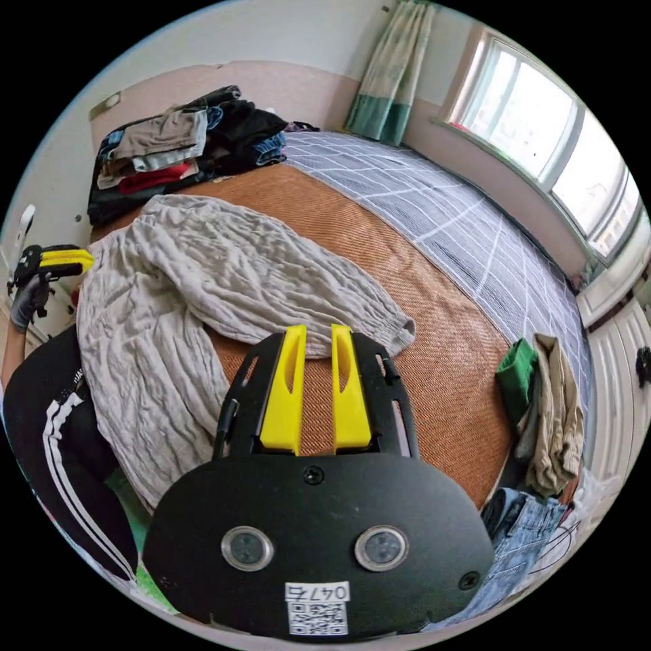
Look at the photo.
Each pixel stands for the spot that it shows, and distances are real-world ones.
Question: Measure the spot at pixel (325, 184) to the spot at pixel (465, 244), straight line. Say it as you would aloud.
Answer: forty-six centimetres

Question: The spot at pixel (478, 285) is how far from the spot at pixel (251, 196)? Say it as you would aloud.
Answer: fifty-nine centimetres

Question: Which one is more in the foreground, the spot at pixel (478, 285) or the spot at pixel (479, 396)?
Answer: the spot at pixel (479, 396)

